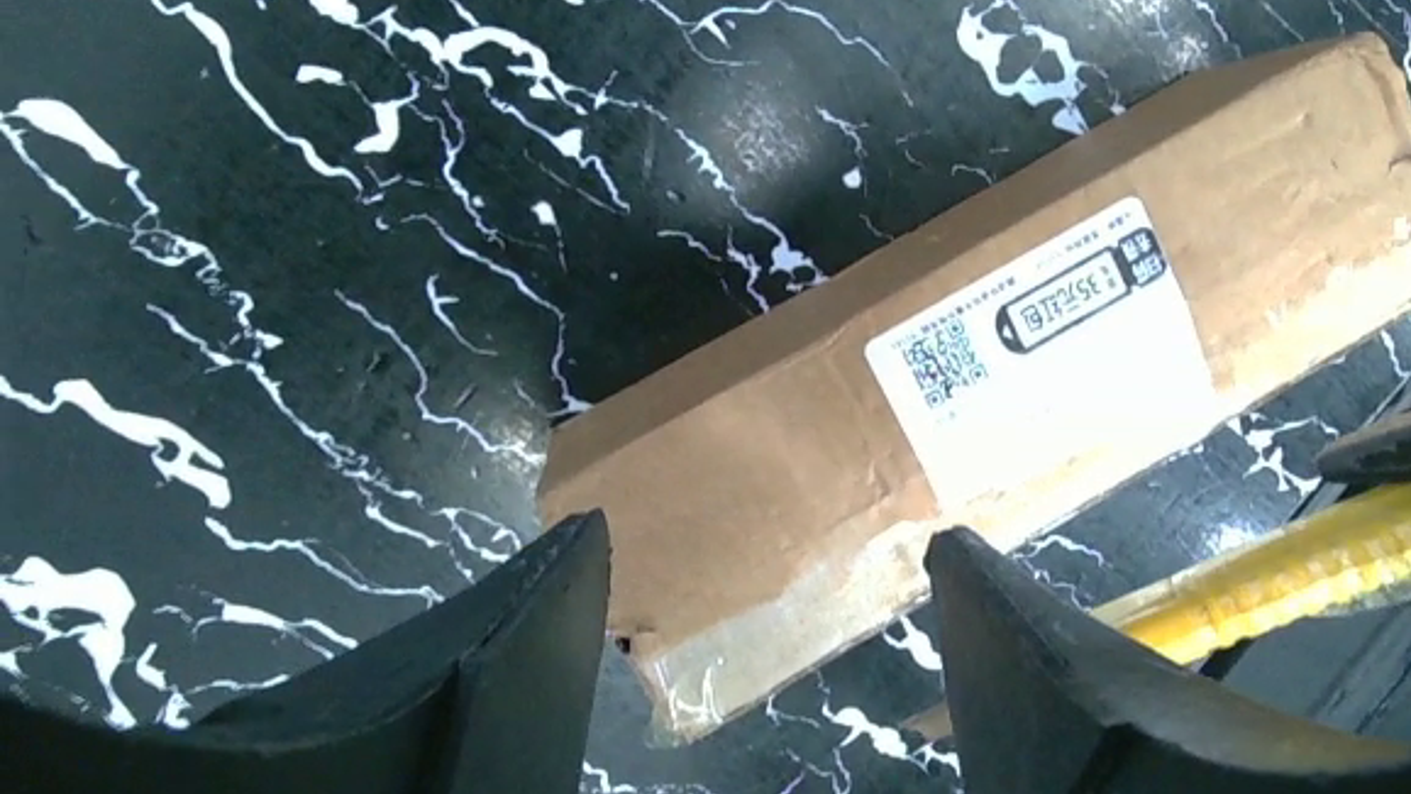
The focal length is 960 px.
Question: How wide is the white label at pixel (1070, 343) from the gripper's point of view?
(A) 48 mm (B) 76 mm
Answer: (A) 48 mm

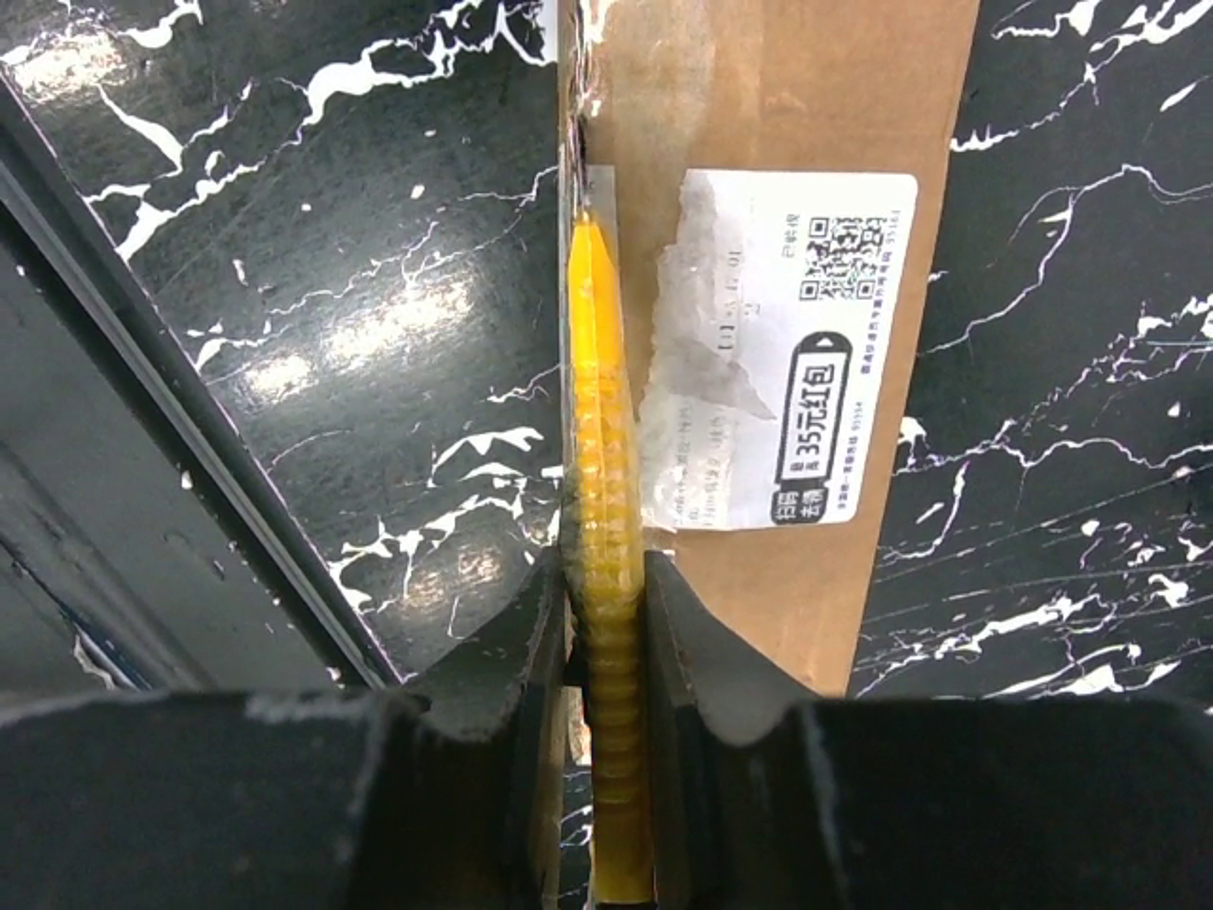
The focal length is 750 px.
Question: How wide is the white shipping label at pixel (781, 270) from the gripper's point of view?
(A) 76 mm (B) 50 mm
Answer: (B) 50 mm

